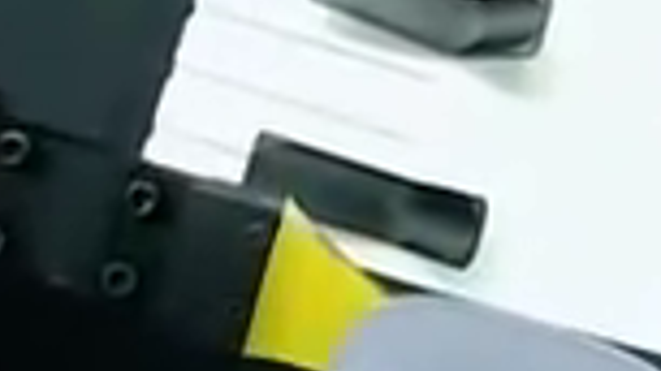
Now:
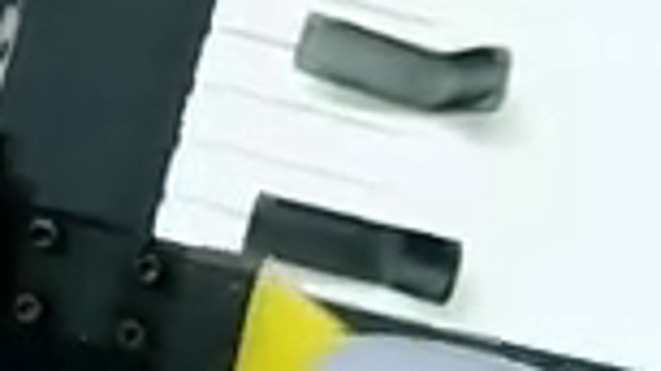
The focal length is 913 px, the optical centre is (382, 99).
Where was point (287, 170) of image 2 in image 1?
[292, 109]
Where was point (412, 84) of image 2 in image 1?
[438, 23]
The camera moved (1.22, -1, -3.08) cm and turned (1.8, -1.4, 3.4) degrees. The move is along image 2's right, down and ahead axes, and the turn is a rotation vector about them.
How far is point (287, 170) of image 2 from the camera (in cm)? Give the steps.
Match in image 1: (292, 109)
Lens distortion: small
Without the rotation = (292, 109) rotated by (-1.8, 1.4, -3.4) degrees = (316, 142)
Disparity in x = 316 - 287 = 29 px
Pixels from centre = 316 - 382 = -66 px
Depth = (focal length * move right - pixels from centre * move ahead) / disparity = (913 * 1.22 - (-66) * (-3.08)) / 29 = (1113.86 - 203.28) / 29 = 910.58 / 29 = 31.4 cm
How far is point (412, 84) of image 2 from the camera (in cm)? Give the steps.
Match in image 1: (438, 23)
Lens distortion: small
Without the rotation = (438, 23) rotated by (-1.8, 1.4, -3.4) degrees = (457, 48)
Disparity in x = 457 - 412 = 45 px
Pixels from centre = 457 - 382 = 75 px
Depth = (focal length * move right - pixels from centre * move ahead) / disparity = (913 * 1.22 - 75 * (-3.08)) / 45 = (1113.86 - (-231)) / 45 = 1344.86 / 45 = 29.9 cm
